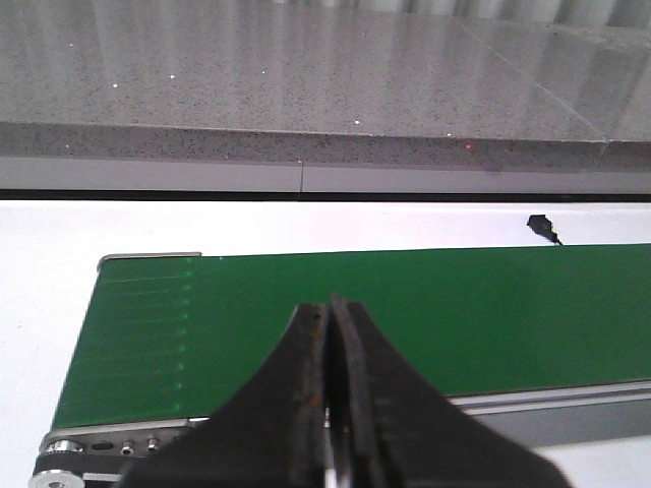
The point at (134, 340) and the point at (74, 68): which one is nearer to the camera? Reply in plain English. The point at (134, 340), by the look of it.
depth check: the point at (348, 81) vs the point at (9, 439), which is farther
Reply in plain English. My answer is the point at (348, 81).
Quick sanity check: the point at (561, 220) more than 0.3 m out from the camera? yep
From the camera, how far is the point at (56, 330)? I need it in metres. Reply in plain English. I'd say 0.428 m.
